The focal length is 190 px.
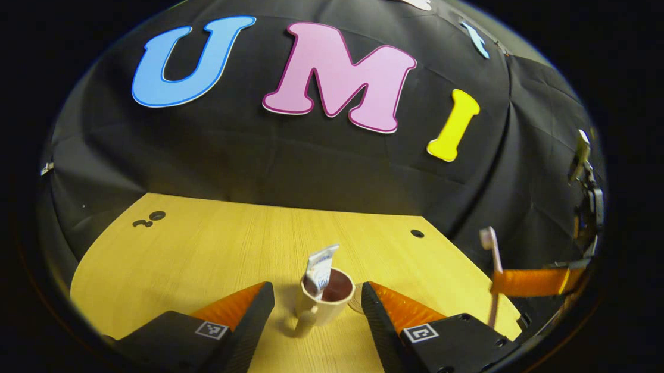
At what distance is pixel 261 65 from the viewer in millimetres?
333

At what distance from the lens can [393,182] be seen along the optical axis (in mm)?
597

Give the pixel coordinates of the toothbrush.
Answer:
[489, 245]

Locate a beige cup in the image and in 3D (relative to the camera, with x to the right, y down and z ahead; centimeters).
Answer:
(322, 307), at (-1.0, 17.3, 19.5)

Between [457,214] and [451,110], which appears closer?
[451,110]

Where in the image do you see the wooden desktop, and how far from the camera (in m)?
(203,257), 0.303 m

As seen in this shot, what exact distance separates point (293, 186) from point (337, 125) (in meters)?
0.230

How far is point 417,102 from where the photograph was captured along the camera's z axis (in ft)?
1.489

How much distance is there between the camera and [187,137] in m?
0.377

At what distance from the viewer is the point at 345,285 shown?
244 mm

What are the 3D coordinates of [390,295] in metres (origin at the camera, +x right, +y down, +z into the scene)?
(0.044, 0.088, 0.112)

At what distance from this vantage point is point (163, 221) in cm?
35.3

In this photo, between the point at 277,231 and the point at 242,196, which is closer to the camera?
the point at 277,231

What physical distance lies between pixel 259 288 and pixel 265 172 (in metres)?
0.424

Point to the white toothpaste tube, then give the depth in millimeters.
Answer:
(320, 270), 219 millimeters

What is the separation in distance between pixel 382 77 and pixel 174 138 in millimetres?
574

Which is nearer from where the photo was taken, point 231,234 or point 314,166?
point 231,234

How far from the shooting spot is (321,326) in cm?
23.0

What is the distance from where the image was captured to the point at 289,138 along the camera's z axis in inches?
17.98

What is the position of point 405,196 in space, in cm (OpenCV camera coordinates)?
(26.3, 3.7, 64.1)

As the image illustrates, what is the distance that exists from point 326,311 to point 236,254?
247 millimetres
